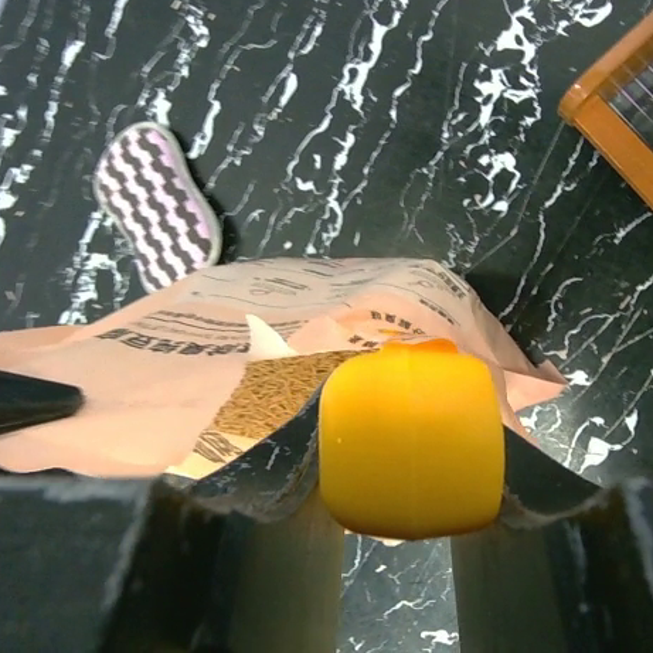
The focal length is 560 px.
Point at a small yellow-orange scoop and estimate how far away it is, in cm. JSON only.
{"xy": [411, 436], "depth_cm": 7.2}
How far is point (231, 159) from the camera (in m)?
0.452
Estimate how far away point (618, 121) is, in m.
0.329
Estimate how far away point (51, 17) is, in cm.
52.0
